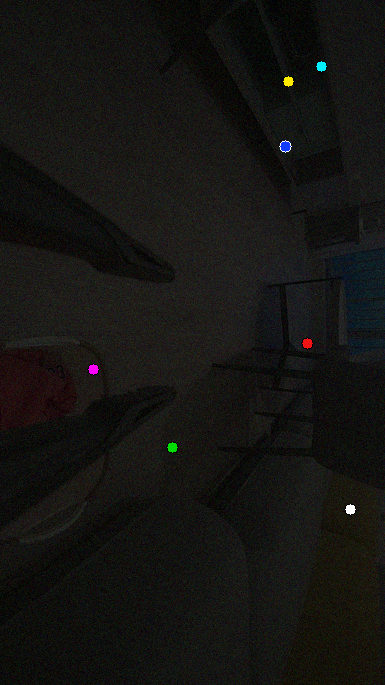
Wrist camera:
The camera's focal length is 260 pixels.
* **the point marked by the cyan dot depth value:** 111.5 cm
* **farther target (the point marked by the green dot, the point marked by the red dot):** The point marked by the red dot
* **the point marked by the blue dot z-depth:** 150.0 cm
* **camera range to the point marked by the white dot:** 177.5 cm
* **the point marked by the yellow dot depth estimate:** 109.4 cm
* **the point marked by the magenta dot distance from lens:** 50.0 cm
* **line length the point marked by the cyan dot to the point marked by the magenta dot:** 162.5 cm
